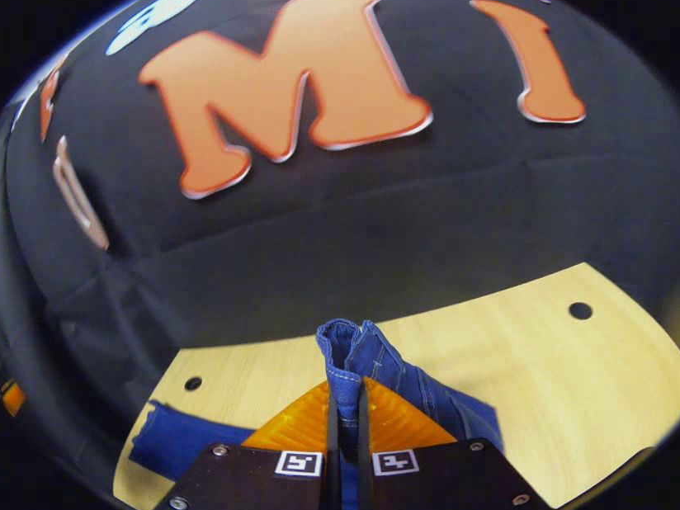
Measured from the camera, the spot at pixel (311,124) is 0.339 m away.
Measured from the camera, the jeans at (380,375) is 0.157 m away.
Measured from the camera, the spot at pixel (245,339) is 0.606 m away.
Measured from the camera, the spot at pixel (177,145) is 0.345 m away.
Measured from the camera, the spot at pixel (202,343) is 0.630 m away.
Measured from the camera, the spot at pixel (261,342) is 0.609 m away.
